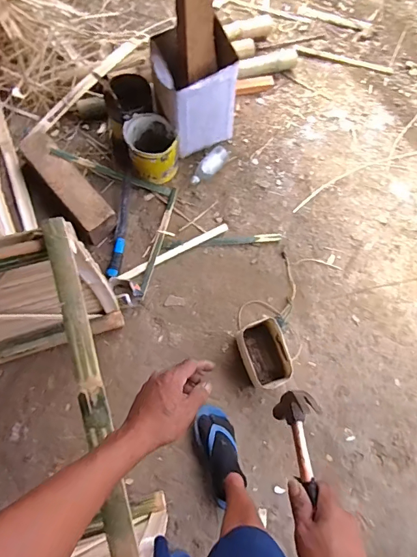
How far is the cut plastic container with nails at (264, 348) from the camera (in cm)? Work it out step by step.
Edges: (253, 323), (277, 388)
Actual span ~ 20.8 cm
Span in the image = sqrt((277 - 253)**2 + (388 - 323)**2) = 69 px
Focal length ~ 420 px
Depth = focal length * actual span / span in the image = 420 * 20.8 / 69 = 126.6 cm
